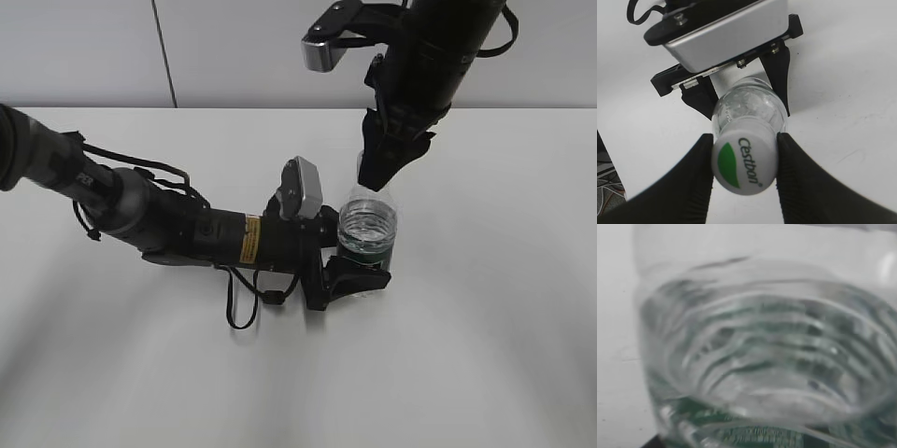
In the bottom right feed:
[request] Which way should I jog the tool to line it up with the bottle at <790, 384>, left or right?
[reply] Right
